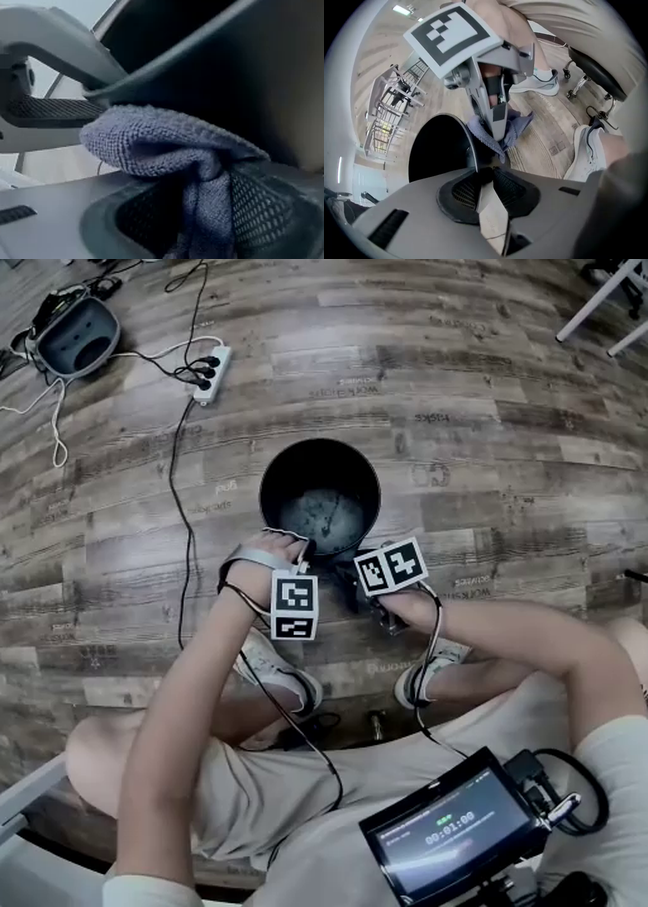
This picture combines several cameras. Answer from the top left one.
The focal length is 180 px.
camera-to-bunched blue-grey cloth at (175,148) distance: 9.9 centimetres
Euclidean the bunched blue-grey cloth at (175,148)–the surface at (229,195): 4.3 centimetres
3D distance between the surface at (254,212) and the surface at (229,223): 3.1 centimetres
